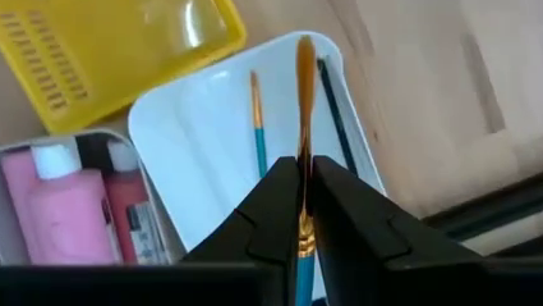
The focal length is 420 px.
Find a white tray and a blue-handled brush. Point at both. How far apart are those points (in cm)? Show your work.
White tray: at (212, 138), depth ≈ 33.5 cm
Blue-handled brush: at (258, 131), depth ≈ 33.1 cm
Gap in the image plane ≈ 3.7 cm
Depth gap = 33.5 - 33.1 = 0.4 cm
Distance = √(gap in the image plane² + depth gap²) = √(3.7² + 0.4²) = 3.7 cm
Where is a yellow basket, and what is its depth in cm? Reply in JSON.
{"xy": [102, 3], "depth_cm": 32.0}
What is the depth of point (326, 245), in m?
0.095
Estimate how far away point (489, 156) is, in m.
0.335
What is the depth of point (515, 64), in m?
0.321
